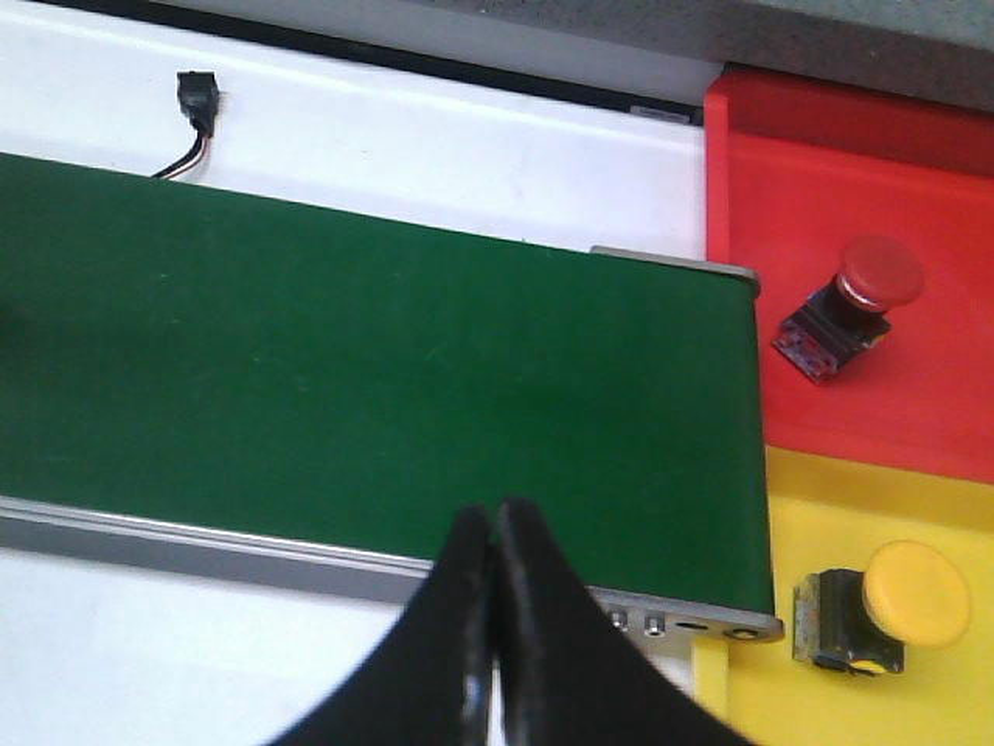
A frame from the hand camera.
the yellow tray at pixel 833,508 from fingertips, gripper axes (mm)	right 158 / down 127 / forward 222
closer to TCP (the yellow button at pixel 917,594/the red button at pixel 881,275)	yellow button
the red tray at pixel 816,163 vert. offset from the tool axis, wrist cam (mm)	up 13
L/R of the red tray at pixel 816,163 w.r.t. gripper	right
